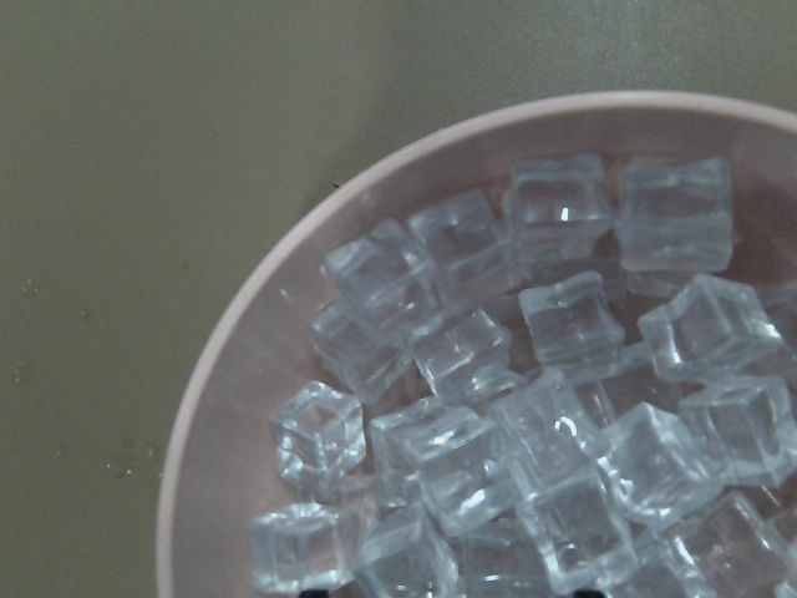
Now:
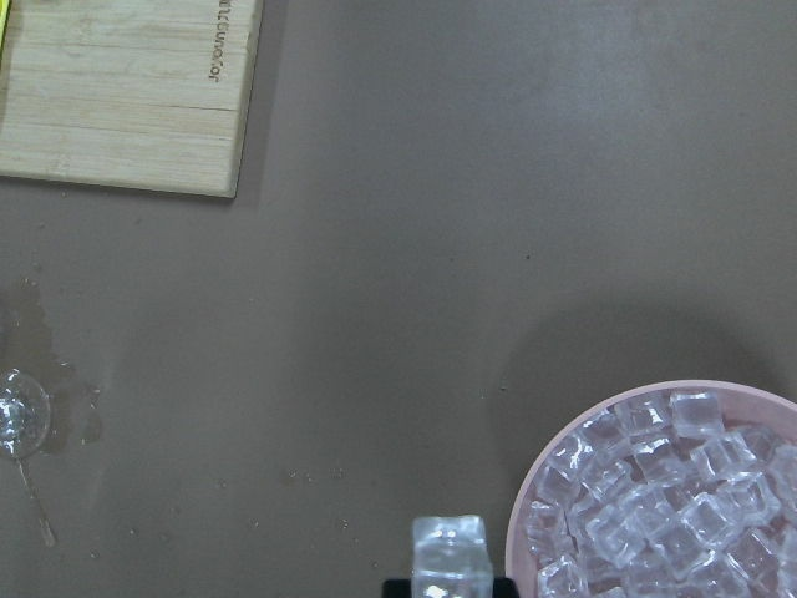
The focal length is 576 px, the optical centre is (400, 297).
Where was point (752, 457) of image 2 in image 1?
[771, 341]
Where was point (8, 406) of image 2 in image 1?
out of view
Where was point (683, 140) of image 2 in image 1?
out of view
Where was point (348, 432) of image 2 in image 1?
[62, 221]
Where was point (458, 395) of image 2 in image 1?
[258, 184]
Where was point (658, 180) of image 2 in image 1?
out of view
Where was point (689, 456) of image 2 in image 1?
[637, 318]
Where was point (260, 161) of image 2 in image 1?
out of view
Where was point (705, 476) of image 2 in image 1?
[661, 365]
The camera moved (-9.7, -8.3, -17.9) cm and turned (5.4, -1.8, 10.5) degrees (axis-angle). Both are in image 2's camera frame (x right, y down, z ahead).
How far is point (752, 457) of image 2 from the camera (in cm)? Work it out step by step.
In image 1: (771, 341)
Lens distortion: small
Corrected for the turn = (771, 341) rotated by (-5.4, 1.8, -10.5) degrees = (806, 325)
Parallax in y = 325 - 457 = -132 px
Pixels from centre = 325 - 297 = 28 px
Depth = (focal length · move down - pixels from centre · move ahead) / parallax = (576 · (-8.3) - 28 · (-17.9)) / (-132) = (-4780.8 - (-501.2)) / (-132) = -4279.6 / (-132) = 32.4 cm
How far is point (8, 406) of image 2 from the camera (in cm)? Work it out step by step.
In image 1: out of view, so can't triangulate
Estimated depth ≈ 47.4 cm
